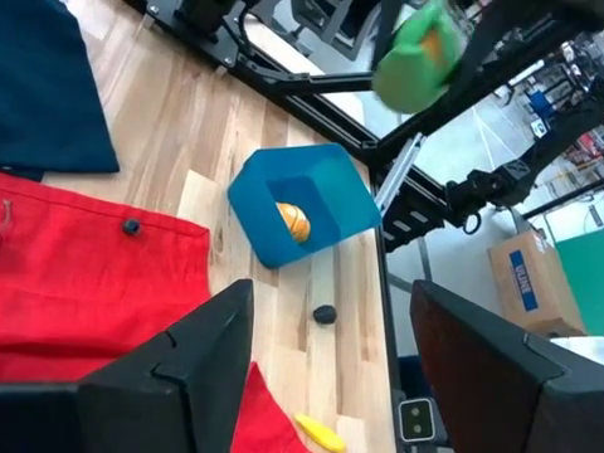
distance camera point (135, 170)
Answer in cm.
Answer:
That's 41.1 centimetres.
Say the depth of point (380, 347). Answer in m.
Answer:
That's 0.538 metres.
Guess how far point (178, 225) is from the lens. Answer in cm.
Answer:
41.1 centimetres from the camera.
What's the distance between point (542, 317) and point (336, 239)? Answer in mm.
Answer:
It's about 2929 millimetres.
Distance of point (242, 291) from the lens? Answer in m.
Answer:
Roughly 0.096 metres.
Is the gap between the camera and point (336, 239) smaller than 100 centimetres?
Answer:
Yes
